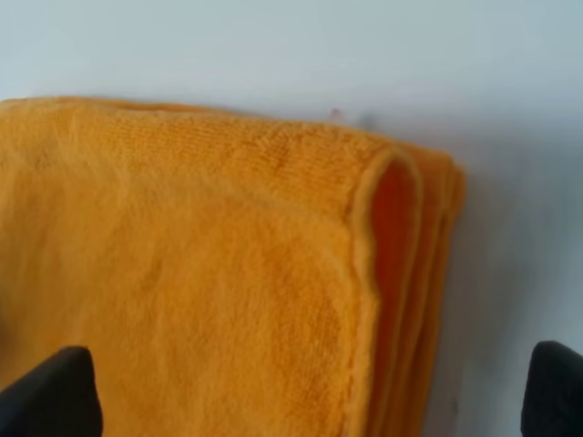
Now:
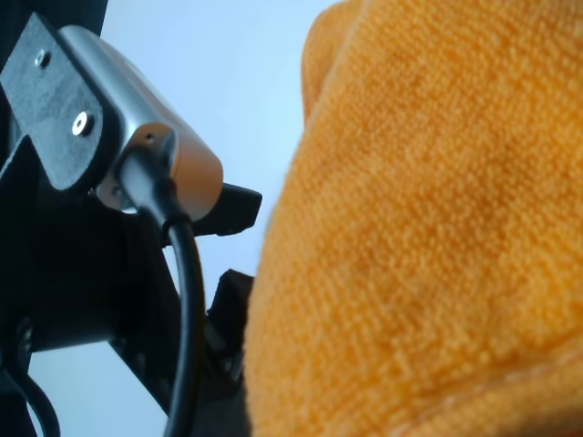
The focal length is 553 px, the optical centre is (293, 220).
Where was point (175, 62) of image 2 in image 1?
out of view
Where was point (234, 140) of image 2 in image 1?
out of view
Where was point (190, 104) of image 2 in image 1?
out of view
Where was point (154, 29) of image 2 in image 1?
out of view
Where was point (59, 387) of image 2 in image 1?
out of view
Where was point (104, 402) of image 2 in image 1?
out of view
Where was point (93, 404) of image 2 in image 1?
out of view
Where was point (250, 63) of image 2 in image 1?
out of view
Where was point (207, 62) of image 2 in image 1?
out of view
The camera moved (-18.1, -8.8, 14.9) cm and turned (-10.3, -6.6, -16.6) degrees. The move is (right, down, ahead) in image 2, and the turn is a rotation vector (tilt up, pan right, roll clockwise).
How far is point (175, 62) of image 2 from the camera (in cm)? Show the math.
In image 1: out of view, so can't triangulate
Depth ≈ 34.0 cm
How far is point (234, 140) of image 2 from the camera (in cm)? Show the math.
In image 1: out of view, so can't triangulate
Depth ≈ 29.3 cm
